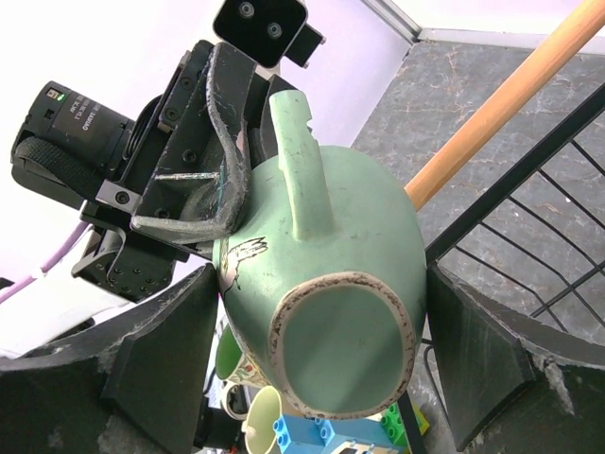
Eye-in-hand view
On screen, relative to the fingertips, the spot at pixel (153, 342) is lower.
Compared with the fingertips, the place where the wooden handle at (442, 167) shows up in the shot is higher.
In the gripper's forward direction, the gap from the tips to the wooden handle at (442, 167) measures 12.0 cm.
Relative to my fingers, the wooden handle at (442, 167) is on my right.
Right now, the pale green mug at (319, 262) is 4.0 cm from the gripper tips.
